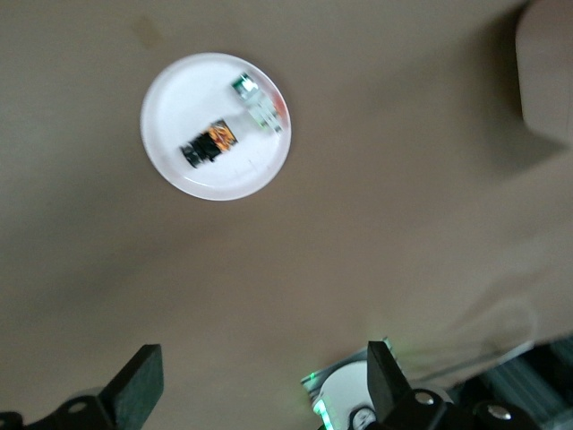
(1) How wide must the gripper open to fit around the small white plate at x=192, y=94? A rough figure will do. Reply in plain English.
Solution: I'd estimate 188 mm.
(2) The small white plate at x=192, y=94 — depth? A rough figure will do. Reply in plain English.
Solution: It's roughly 429 mm from the lens.
